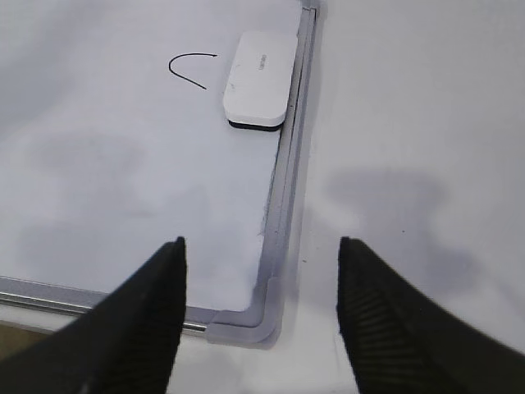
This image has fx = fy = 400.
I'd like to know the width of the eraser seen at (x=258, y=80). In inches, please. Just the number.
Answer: 2.4
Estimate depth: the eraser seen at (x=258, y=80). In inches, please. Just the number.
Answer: 15.5
